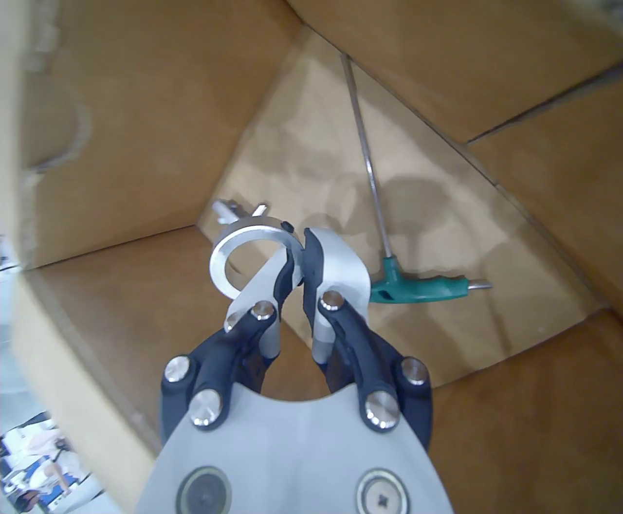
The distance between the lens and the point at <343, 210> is 192 millimetres.
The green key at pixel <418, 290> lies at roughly 170 millimetres from the camera.
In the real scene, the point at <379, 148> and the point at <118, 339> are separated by 228 millimetres, point to point.
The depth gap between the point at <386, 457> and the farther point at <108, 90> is 57 millimetres.
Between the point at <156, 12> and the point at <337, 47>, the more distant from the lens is the point at <337, 47>.
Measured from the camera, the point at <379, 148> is 167 millimetres away.
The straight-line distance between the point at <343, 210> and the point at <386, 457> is 163 millimetres.
